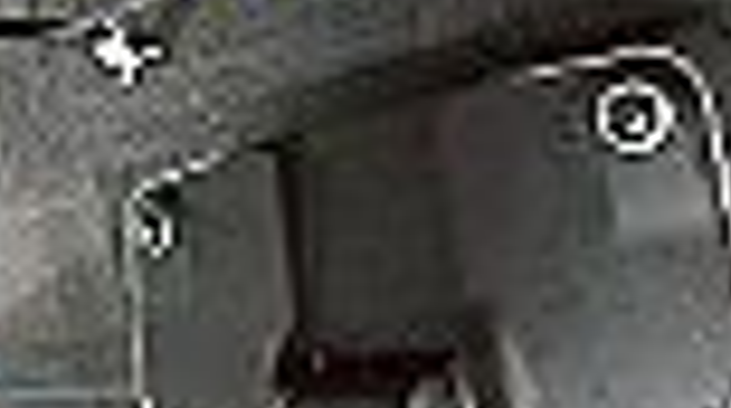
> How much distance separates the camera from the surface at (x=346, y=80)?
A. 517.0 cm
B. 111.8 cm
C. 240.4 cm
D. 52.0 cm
B
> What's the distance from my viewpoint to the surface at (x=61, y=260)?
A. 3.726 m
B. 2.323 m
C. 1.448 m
C
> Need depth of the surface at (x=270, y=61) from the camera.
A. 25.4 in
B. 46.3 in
B
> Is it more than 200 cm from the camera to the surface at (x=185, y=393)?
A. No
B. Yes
A
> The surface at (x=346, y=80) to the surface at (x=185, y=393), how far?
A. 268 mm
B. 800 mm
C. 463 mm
C
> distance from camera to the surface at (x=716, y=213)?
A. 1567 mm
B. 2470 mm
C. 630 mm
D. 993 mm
C
